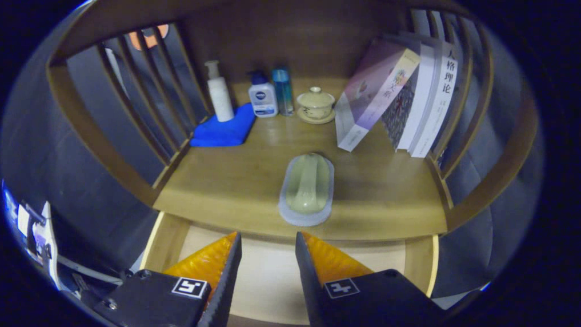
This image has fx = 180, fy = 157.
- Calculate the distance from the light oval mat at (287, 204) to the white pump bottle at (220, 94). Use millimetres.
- ~339 mm
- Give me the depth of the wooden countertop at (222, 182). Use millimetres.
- ~311 mm
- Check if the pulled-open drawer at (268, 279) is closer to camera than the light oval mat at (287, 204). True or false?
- false
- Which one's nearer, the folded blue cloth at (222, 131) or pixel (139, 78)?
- pixel (139, 78)
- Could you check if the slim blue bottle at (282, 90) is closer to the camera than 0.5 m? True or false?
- true
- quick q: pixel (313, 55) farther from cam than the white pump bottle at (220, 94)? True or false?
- false
